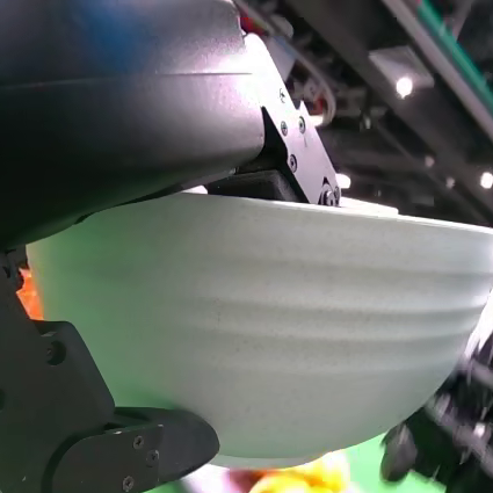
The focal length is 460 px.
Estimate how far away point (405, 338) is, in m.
0.104
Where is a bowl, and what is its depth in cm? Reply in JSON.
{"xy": [298, 324], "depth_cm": 9.3}
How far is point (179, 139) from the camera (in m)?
0.061
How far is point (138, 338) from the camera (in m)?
0.097
